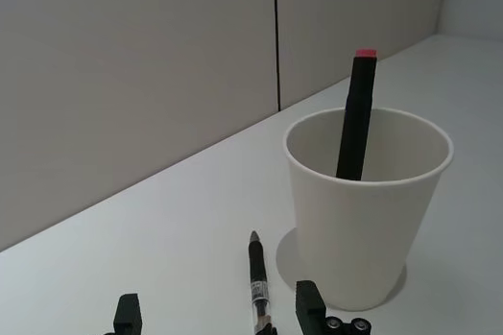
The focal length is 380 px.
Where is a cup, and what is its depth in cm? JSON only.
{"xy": [358, 226], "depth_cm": 19.9}
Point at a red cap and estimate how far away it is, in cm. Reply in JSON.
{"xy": [362, 53], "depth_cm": 22.6}
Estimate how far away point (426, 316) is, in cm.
23.3
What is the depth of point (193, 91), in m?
0.426
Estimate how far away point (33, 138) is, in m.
0.337
